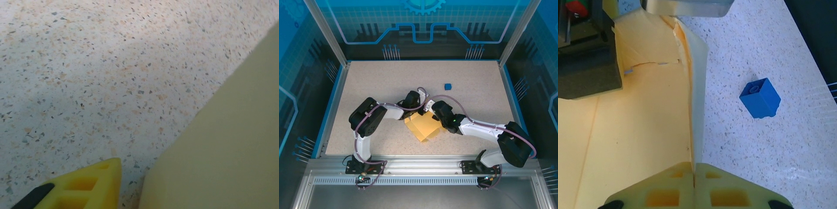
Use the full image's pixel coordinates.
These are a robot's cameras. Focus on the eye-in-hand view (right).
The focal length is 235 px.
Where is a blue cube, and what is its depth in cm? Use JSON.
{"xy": [759, 98], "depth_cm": 28.7}
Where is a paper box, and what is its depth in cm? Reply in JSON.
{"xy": [649, 122], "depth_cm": 13.3}
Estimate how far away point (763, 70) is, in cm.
35.8
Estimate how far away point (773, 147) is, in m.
0.329
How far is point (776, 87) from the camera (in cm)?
37.2
